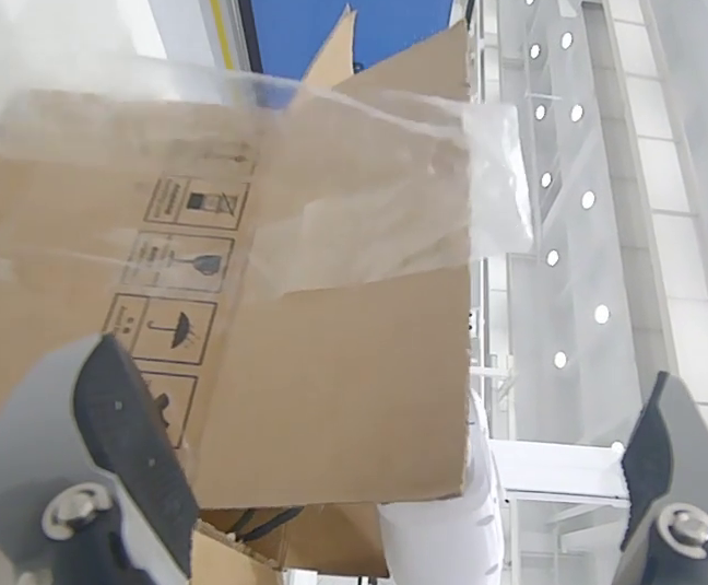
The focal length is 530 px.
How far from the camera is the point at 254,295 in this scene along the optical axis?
0.731 ft

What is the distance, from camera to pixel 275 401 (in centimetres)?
19.5

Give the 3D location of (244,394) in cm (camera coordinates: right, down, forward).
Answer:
(-4.2, 3.9, 20.1)

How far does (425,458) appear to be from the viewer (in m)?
0.173

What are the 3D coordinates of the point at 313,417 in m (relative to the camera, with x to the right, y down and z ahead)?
(-0.015, 0.045, 0.188)

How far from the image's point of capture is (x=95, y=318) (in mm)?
235

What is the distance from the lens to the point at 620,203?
6292 mm

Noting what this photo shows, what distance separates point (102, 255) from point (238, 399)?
10.8cm

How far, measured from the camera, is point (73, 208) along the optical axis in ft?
0.888

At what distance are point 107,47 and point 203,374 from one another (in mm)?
335

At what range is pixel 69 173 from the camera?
28.3cm

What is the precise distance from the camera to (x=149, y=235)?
255 mm

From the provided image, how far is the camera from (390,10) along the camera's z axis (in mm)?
2464

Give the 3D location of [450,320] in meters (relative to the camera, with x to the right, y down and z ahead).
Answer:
(0.037, 0.011, 0.195)

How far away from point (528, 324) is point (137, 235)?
7132 millimetres
